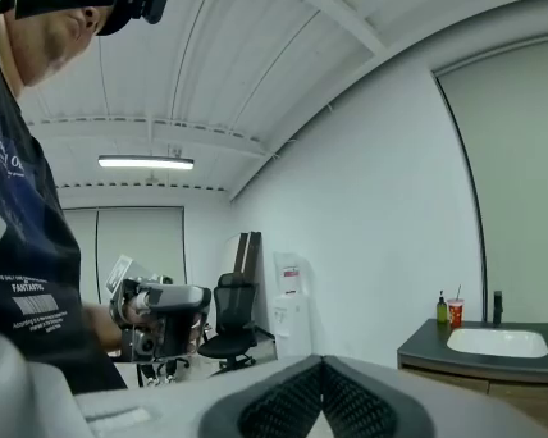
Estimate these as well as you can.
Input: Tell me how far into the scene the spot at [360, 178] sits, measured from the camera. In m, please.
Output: 1.41 m
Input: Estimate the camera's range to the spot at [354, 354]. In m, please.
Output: 1.26 m
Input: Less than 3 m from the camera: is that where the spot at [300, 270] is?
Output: yes
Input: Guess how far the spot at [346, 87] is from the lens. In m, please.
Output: 1.48 m
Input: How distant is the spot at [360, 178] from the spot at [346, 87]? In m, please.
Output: 0.82 m
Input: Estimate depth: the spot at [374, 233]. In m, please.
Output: 1.25 m
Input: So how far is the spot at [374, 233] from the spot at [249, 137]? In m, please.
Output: 1.98 m
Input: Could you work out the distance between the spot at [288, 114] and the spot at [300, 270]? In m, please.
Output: 1.70 m
